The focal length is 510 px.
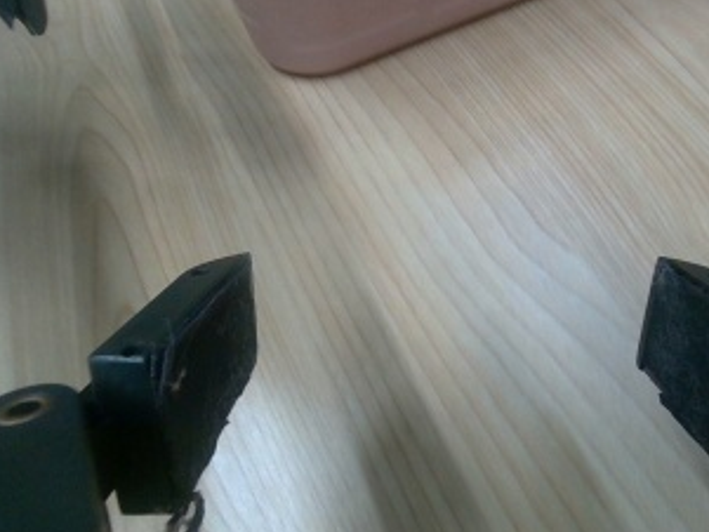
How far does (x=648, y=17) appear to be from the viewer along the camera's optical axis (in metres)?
0.192

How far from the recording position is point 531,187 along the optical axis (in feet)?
0.535

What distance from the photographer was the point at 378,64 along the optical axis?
0.203 metres

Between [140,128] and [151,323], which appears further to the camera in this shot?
[140,128]

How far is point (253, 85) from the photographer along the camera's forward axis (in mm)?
209

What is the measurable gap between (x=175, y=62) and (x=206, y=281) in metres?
0.173

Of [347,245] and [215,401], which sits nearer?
[215,401]

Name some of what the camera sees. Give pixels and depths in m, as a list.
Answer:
- tray (370, 20): 0.187 m

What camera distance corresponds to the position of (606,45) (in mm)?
188

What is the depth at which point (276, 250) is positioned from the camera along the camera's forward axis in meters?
0.167

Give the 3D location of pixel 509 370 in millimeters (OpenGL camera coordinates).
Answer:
(42, -28, -135)

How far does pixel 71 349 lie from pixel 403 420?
103 millimetres

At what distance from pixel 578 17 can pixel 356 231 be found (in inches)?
5.14

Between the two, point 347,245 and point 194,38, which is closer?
point 347,245

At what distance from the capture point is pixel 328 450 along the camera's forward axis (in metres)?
0.134

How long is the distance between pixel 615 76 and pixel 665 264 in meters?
0.127

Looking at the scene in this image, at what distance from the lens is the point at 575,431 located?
0.410 ft

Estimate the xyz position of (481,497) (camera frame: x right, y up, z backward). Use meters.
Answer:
(0.031, -0.056, -0.122)
